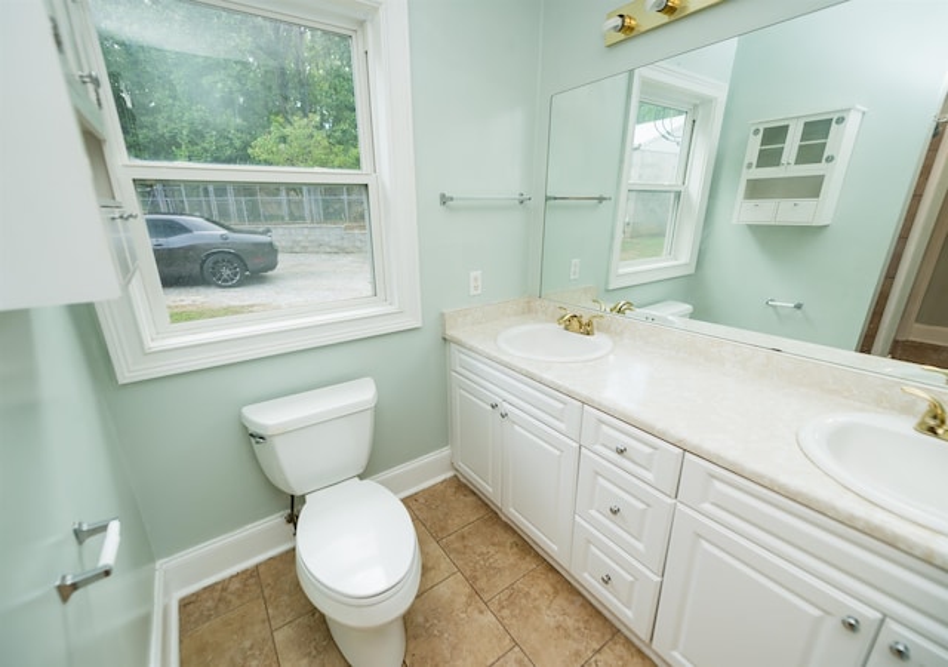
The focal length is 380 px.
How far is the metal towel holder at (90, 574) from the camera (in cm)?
60.1
